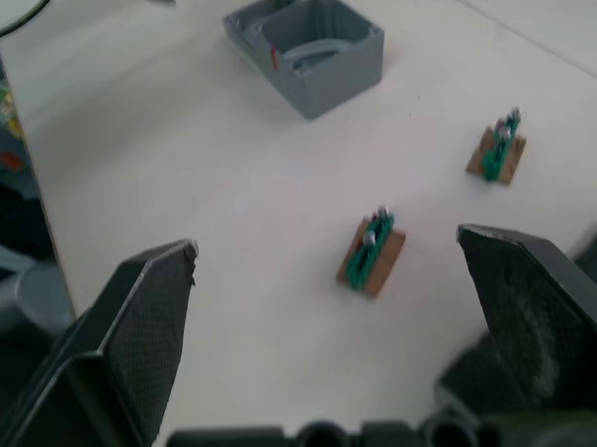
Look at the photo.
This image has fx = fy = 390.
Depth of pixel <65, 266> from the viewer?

Depth: 254 millimetres.

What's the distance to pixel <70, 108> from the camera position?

It's roughly 343 millimetres from the lens.

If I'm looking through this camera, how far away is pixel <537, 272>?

Looks like 70 millimetres.

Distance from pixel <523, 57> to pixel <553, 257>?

283 millimetres or so.

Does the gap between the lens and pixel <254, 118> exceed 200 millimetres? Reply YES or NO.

YES

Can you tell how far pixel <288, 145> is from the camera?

That's 280 millimetres.

